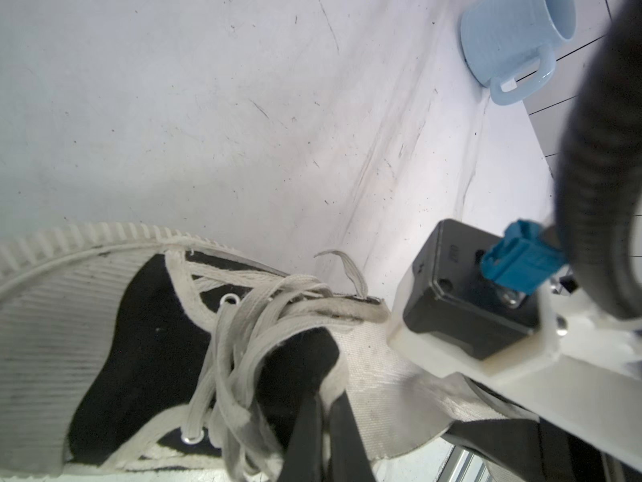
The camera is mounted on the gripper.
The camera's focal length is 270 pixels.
Looking at this photo, what's the depth of the pale blue mug at x=506, y=45? -> 29.9 centimetres
Determine whether point x=470, y=448 is located at a distance greater than 10 centimetres from the camera. -> yep
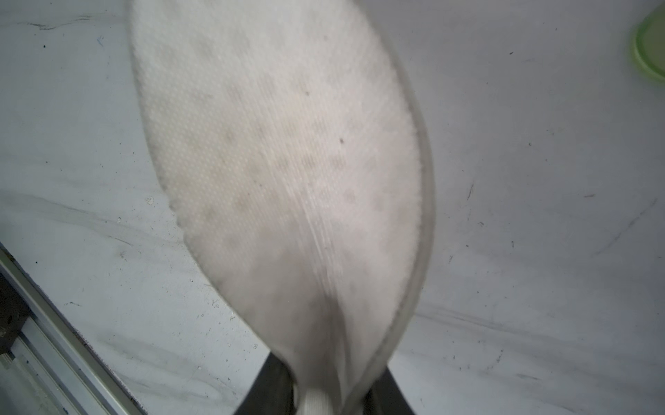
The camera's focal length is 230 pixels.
Looking at this photo, what's the depth of point x=535, y=24? -> 20.7 centimetres
Determine whether point x=163, y=266 is located at a distance greater than 10 centimetres from the camera. -> yep
